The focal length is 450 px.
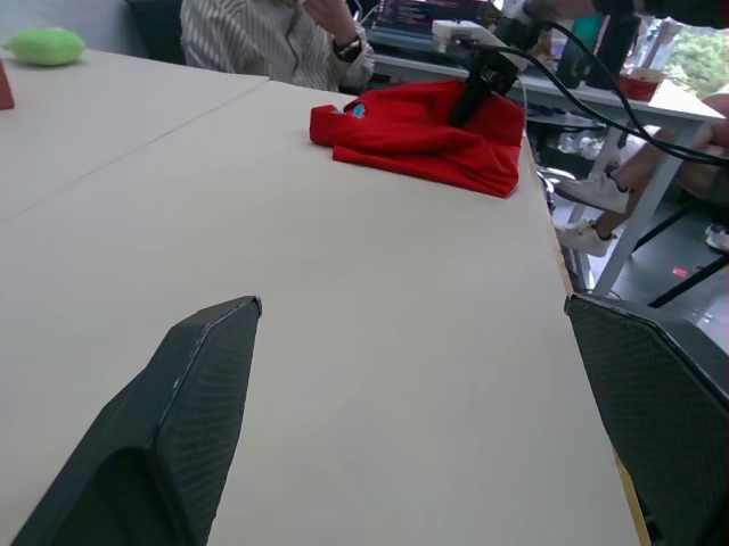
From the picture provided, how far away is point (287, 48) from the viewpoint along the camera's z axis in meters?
0.932

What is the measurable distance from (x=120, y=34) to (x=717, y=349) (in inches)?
46.24

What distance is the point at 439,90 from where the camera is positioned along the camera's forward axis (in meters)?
0.538

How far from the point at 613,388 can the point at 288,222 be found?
0.976 feet

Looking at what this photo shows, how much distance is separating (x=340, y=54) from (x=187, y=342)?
0.941m

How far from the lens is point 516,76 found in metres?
0.505

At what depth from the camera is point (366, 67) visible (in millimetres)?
929

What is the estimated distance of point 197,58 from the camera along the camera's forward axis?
94.9 centimetres

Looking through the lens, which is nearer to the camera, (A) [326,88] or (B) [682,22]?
(B) [682,22]

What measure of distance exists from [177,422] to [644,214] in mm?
1331

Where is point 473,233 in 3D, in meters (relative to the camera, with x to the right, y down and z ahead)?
(0.093, -0.032, 0.379)

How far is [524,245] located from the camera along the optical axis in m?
0.374

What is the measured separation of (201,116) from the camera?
0.555 metres

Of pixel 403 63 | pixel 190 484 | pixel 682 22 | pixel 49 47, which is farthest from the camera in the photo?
pixel 403 63

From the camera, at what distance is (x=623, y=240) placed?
119.8cm

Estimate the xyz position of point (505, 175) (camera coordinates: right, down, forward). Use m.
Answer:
(0.149, -0.100, 0.468)

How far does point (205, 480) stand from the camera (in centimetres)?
6.8

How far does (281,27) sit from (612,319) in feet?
3.290

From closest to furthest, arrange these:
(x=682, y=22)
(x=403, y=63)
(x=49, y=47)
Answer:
(x=682, y=22) → (x=49, y=47) → (x=403, y=63)

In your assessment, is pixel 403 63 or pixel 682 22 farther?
pixel 403 63

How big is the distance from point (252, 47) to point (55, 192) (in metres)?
0.697

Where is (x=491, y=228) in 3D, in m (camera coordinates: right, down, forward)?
(0.113, -0.038, 0.392)

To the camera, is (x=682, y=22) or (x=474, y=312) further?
(x=682, y=22)
